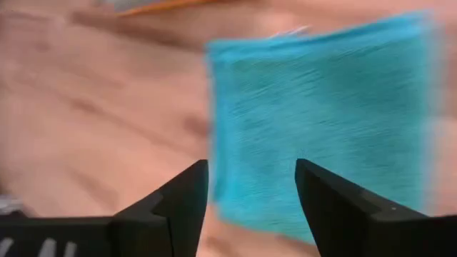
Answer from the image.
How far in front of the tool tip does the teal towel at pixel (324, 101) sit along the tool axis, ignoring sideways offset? 7.1 cm
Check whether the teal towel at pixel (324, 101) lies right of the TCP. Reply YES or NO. YES
